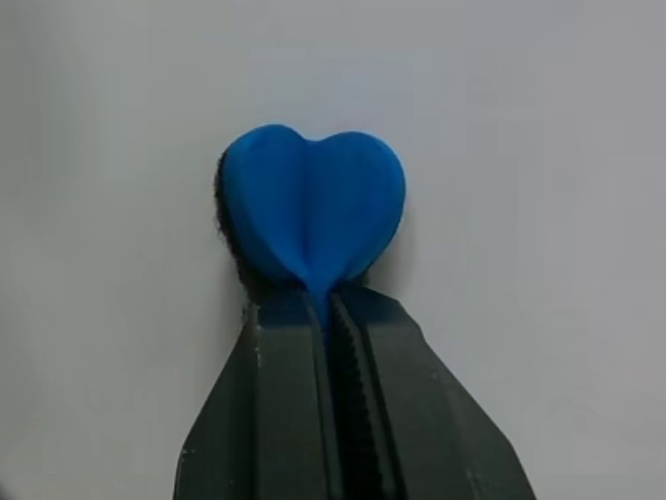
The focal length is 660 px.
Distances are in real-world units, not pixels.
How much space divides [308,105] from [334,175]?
0.059 feet

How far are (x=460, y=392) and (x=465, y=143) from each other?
0.048m

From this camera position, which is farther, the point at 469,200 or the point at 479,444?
the point at 469,200

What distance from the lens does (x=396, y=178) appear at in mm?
100

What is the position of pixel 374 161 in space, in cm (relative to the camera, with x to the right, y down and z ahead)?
(0.6, -1.3, 9.9)

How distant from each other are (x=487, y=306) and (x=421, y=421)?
0.150ft

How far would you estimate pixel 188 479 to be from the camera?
64mm

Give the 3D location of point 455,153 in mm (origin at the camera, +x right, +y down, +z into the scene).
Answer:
(20, -16, 110)

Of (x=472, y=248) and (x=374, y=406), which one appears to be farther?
(x=472, y=248)

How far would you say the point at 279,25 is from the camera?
0.109 metres

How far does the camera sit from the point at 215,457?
0.066 m

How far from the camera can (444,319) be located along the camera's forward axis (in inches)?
4.42

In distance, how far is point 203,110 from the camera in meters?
0.113

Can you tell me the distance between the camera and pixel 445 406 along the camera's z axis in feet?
0.235

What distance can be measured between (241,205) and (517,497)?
2.17 inches

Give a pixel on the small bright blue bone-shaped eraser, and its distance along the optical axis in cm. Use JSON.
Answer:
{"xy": [314, 203], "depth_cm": 10.0}

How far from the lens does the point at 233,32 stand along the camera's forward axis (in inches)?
4.34
